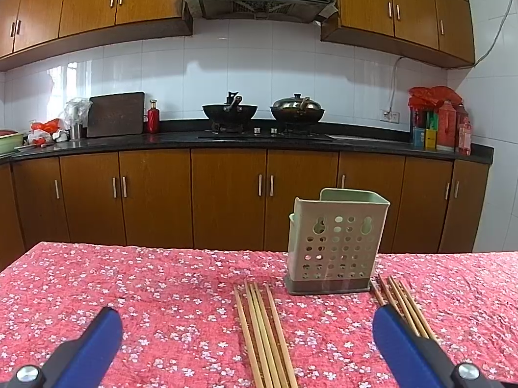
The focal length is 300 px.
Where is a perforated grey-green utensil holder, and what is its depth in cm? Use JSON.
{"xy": [333, 248], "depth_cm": 40.4}
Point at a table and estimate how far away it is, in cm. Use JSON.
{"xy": [153, 299], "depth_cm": 39.8}
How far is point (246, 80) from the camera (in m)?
1.85
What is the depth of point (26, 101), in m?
1.75
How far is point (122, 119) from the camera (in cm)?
181.0
